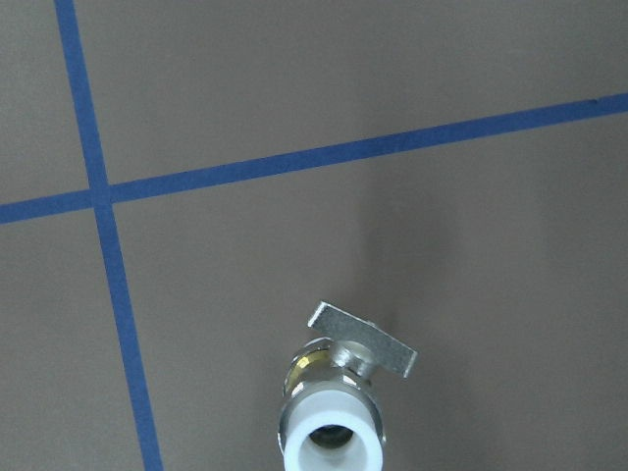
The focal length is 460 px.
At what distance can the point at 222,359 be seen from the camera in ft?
0.824

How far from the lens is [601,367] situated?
253 millimetres

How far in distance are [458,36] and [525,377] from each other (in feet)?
0.623

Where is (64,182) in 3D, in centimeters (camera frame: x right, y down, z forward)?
(-13.5, -3.0, 24.5)

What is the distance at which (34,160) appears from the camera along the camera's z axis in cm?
24.5

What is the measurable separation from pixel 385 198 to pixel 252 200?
7.2 cm

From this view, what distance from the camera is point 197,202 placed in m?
0.247

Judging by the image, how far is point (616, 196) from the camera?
0.248 metres

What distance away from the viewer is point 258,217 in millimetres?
248

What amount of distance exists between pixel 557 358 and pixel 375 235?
0.403 feet

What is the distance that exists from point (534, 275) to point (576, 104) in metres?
0.095

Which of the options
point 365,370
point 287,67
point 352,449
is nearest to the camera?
point 352,449

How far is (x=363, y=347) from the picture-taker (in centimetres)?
19.1

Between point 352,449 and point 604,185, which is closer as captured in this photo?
point 352,449

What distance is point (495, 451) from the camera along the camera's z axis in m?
0.254

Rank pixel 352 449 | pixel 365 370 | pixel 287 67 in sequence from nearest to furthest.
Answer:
pixel 352 449 < pixel 365 370 < pixel 287 67

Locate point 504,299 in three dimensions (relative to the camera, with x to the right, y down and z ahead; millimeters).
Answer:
(105, 34, 251)

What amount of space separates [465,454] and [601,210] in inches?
6.09

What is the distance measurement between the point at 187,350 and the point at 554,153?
22.7 cm

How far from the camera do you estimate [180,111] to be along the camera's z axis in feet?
0.802

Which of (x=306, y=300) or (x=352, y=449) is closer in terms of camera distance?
(x=352, y=449)

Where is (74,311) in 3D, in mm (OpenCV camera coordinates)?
(-131, 40, 248)

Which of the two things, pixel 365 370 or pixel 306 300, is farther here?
pixel 306 300
